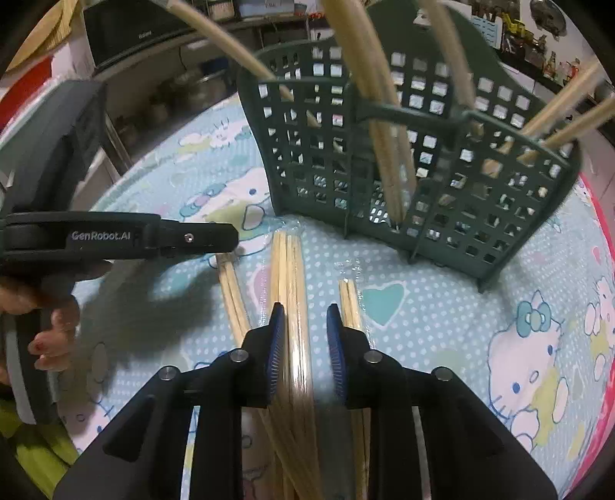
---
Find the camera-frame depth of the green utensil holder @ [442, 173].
9.4 cm
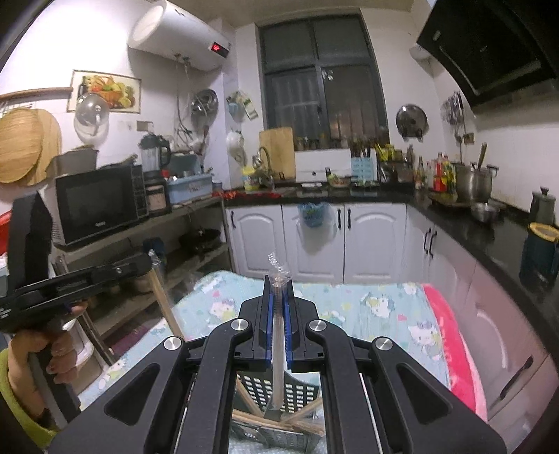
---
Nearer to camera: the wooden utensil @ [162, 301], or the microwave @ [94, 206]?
the wooden utensil
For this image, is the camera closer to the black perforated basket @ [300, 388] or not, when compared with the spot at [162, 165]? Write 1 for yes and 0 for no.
1
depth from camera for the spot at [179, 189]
118.4 cm
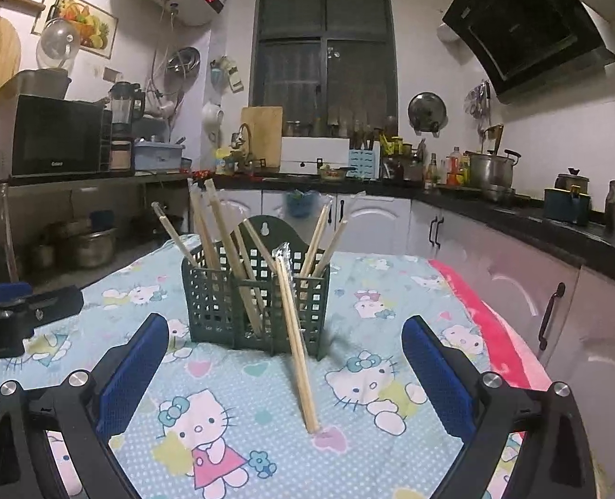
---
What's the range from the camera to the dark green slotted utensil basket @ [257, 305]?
33.8 cm
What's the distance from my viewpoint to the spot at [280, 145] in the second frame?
182.3 cm
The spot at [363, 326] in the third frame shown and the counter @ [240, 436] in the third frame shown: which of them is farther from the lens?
the spot at [363, 326] in the third frame shown
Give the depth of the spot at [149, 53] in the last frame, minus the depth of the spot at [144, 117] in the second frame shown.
20.8 cm
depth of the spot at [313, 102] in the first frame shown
9.9 cm
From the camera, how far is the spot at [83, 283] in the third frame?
80.9 cm
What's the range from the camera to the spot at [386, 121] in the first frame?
9.0 cm
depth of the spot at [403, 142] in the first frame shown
9.8 cm
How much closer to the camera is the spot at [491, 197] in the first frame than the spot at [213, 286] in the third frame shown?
24.8 cm
